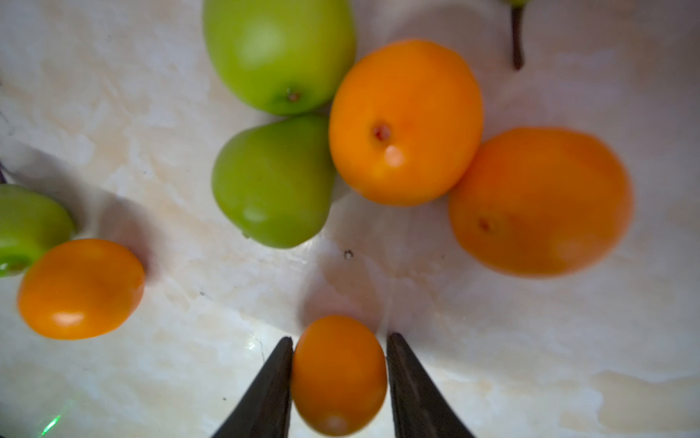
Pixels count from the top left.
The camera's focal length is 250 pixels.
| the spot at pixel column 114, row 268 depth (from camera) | 8.7 centimetres. |
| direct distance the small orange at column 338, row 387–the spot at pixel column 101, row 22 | 12.7 centimetres. |
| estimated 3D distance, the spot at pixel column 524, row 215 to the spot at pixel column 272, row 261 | 8.0 centimetres. |
